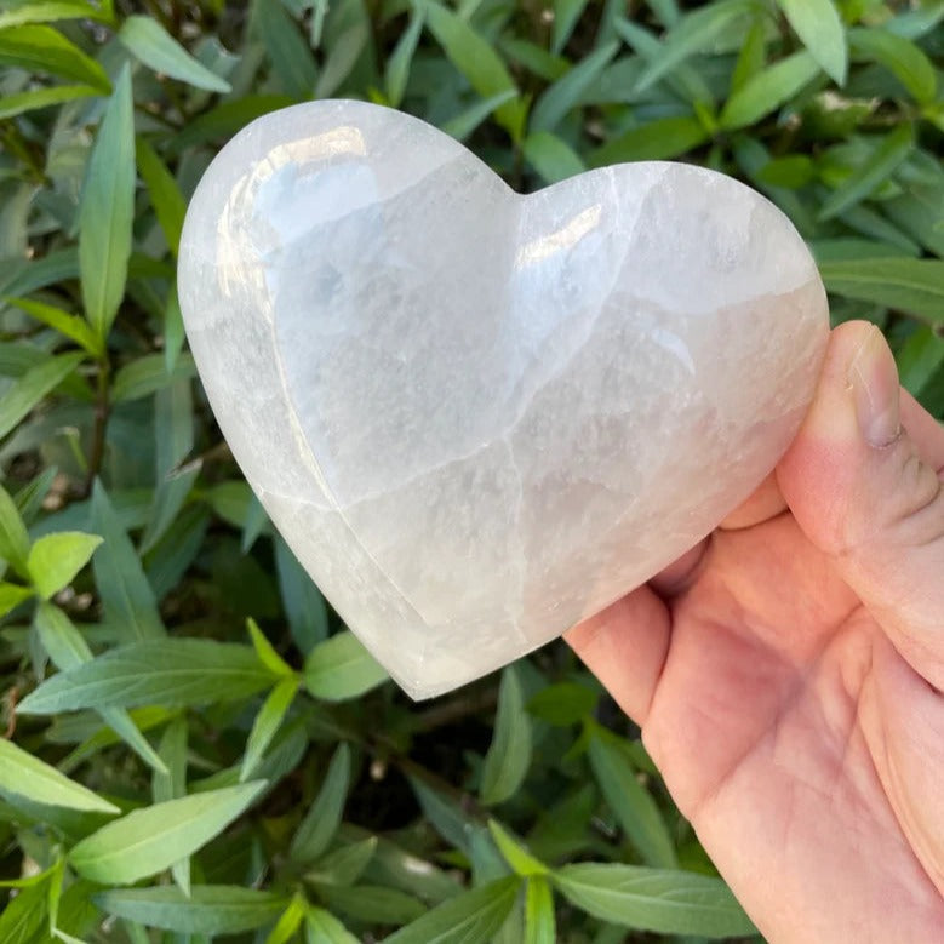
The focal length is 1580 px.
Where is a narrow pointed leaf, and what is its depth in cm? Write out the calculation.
Pixel: (108, 211)
Edge pixels: (98, 335), (125, 66)
Span in the image = √((125 − 98)² + (335 − 66)²) = 270 px
Actual span ≈ 5.4 cm
Distance from the camera = focal length × actual span ÷ span in the image = 1580 × 5.4 ÷ 270 = 31.6 cm
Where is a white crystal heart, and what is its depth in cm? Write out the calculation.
Pixel: (490, 373)
Edge pixels: (184, 310), (790, 432)
Span in the image = √((790 − 184)² + (432 − 310)²) = 618 px
Actual span ≈ 10.3 cm
Distance from the camera = focal length × actual span ÷ span in the image = 1580 × 10.3 ÷ 618 = 26.3 cm
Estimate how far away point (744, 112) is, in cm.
34.2
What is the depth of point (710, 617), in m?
0.328
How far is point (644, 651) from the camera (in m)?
0.325
